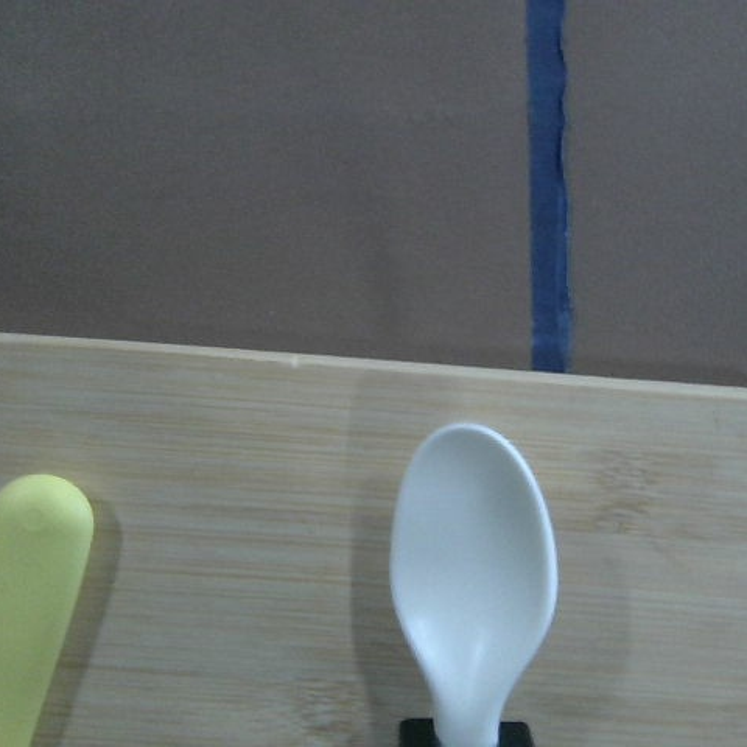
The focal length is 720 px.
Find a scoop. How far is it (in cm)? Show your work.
Position in the image: (473, 579)
Edges: (391, 585), (556, 585)
Size in pixels = 556 − 391 = 165 px
Physical size ≈ 3.3 cm
Depth = focal length × physical size / size in pixels = 720 × 3.3 / 165 = 14.4 cm
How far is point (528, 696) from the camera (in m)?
0.164
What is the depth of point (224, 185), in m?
0.177
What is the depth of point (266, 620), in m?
0.162
